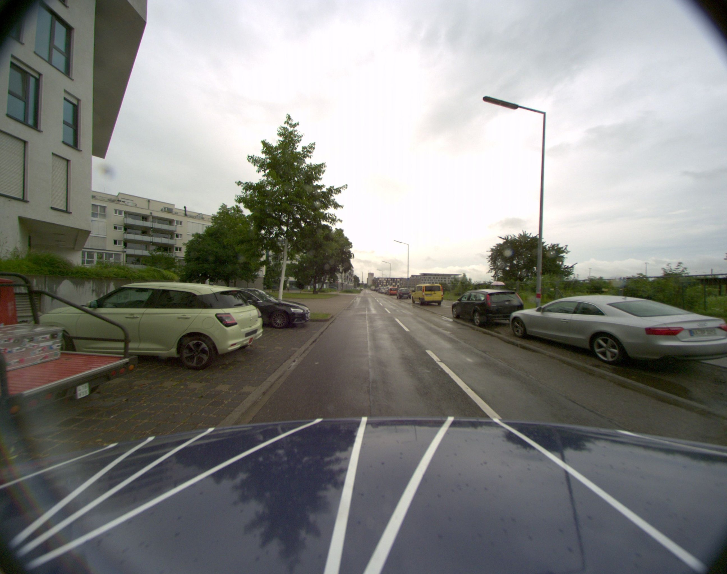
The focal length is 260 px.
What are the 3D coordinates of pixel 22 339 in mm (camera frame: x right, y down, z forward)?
(-4202, 606, 3137)

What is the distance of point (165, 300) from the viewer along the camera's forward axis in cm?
459

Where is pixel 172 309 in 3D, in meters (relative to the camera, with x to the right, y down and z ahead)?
(-3.38, 0.34, 4.48)

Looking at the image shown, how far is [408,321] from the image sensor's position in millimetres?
12173

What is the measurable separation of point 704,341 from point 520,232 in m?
47.3

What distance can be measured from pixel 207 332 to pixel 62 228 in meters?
12.7

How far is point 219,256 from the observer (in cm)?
3972

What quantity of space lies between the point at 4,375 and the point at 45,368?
0.29m

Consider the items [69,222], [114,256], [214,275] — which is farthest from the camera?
[114,256]

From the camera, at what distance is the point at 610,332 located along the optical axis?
5263 mm

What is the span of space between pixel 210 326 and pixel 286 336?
13.3 feet

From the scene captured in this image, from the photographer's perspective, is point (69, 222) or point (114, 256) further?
point (114, 256)

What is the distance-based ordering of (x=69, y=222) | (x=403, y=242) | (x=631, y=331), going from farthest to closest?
(x=403, y=242), (x=69, y=222), (x=631, y=331)

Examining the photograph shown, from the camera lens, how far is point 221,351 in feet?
14.5

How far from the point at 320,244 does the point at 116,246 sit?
55.2 meters

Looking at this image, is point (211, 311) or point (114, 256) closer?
point (211, 311)

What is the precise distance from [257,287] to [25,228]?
4952 centimetres

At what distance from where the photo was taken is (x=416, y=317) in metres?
14.3

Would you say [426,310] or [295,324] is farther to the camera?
[426,310]

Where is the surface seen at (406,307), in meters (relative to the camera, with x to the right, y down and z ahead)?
(3.42, 1.46, 21.05)

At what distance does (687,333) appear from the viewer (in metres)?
4.54

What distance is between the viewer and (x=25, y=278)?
761 centimetres

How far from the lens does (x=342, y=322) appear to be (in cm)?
1222
